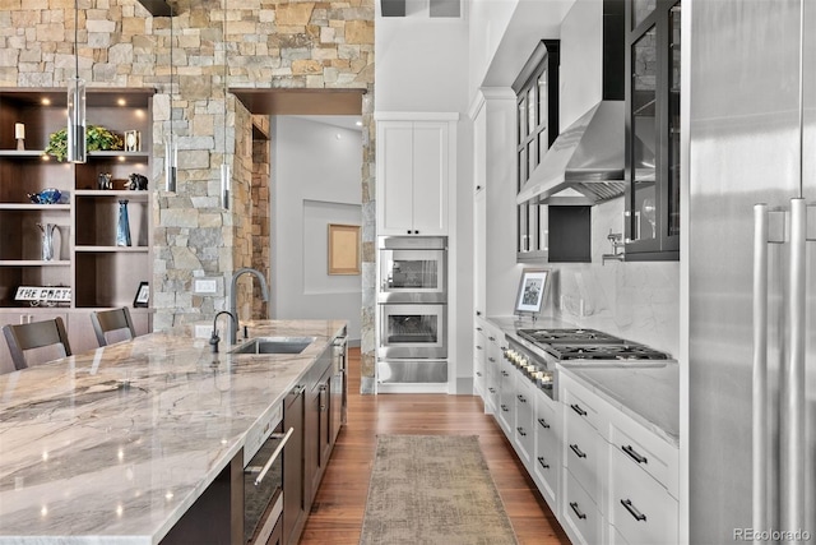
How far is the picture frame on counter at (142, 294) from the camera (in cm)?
637.1
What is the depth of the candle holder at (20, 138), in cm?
623.8
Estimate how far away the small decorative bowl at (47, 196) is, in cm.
621.1
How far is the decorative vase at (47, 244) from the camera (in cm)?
627.0
